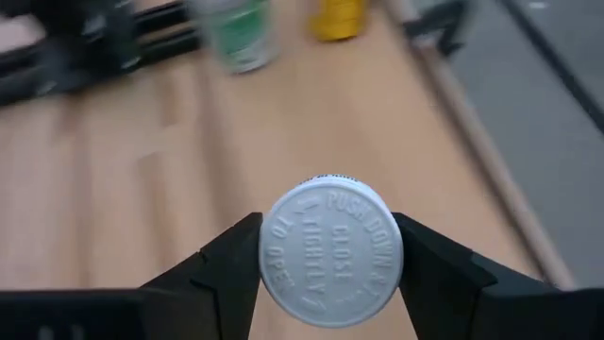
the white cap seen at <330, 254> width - 43mm
